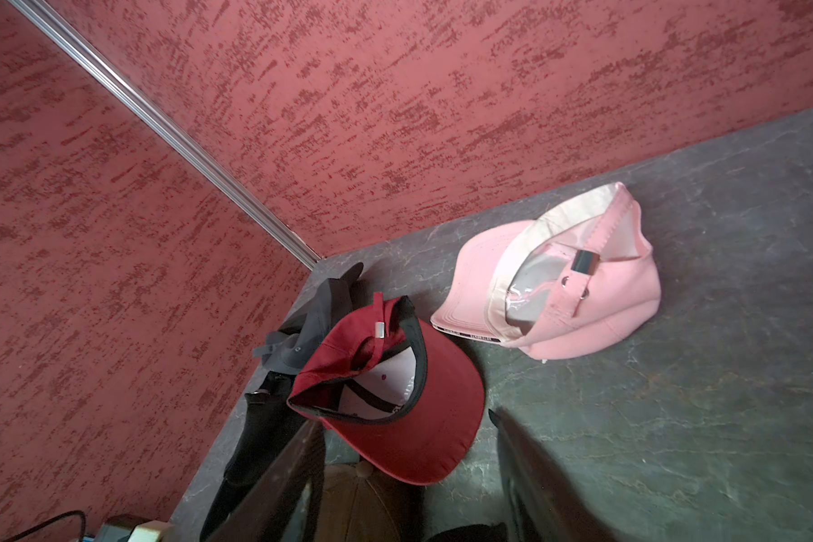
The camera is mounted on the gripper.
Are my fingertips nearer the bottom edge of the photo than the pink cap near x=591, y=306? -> Yes
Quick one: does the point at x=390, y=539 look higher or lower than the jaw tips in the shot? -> Lower
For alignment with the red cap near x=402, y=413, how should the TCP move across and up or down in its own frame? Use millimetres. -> Left 9 mm, down 222 mm
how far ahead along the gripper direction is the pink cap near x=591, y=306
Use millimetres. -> 161 mm
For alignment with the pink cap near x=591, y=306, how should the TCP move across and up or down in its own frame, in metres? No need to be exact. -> Right 0.16 m, down 0.06 m
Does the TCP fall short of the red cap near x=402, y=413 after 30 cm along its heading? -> No
